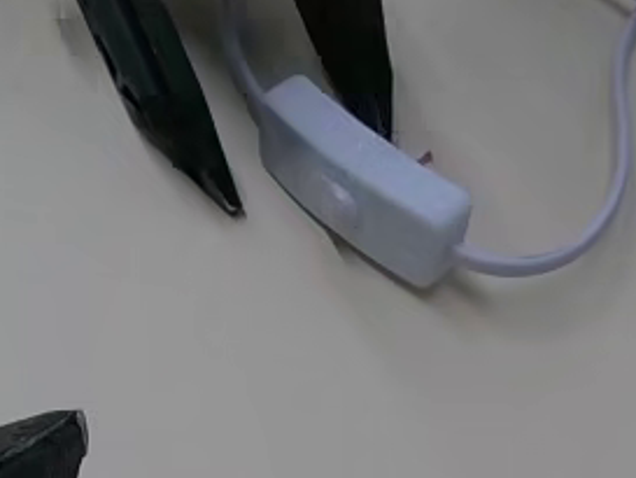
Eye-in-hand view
(1) How much distance separates the camera from point <271, 204>, in cm?
Solution: 24.1 cm
(2) How much distance separates the camera from point <576, 171>, in cm?
Solution: 25.8 cm
(3) How much distance separates the camera from point <490, 301>, in cm?
Solution: 23.2 cm
(4) How much distance separates the camera from point <432, 52>, in cm?
Solution: 27.4 cm
(5) How much distance separates the camera from point <217, 362>, in cm?
Solution: 21.4 cm
(6) How much distance separates the camera from point <255, 115>, in cm?
Solution: 24.9 cm
